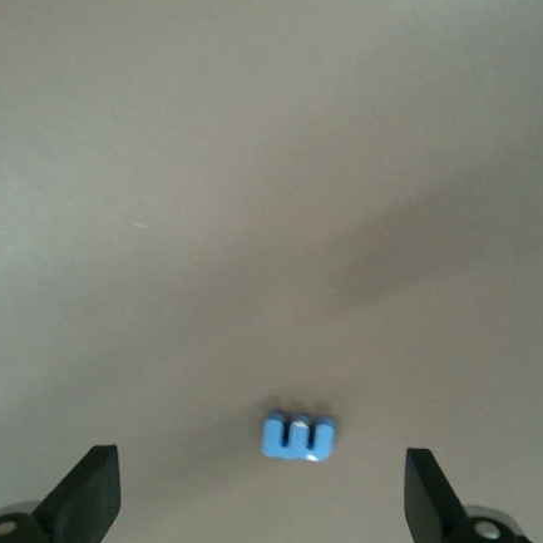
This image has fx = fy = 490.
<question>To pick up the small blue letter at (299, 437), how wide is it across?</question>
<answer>about 25 mm</answer>
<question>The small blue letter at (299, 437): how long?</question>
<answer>about 39 mm</answer>
